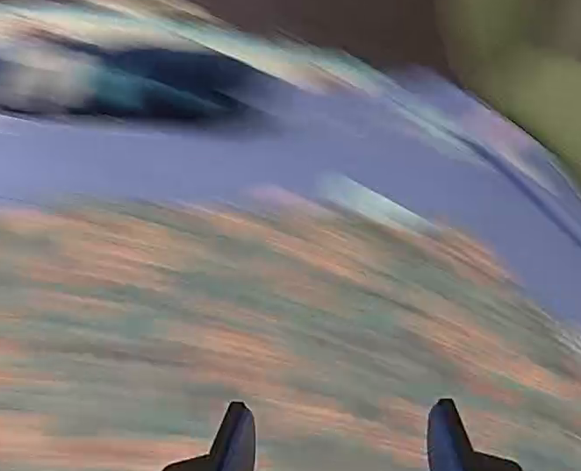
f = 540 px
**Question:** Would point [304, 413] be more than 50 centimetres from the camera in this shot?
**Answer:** no

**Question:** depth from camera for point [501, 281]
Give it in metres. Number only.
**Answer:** 0.392

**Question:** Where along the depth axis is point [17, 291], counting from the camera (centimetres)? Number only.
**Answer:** 26.5

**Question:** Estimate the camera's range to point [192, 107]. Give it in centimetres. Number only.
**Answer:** 53.3

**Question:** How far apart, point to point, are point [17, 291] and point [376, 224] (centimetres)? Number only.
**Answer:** 27.1

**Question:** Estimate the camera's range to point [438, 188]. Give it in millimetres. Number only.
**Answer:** 525

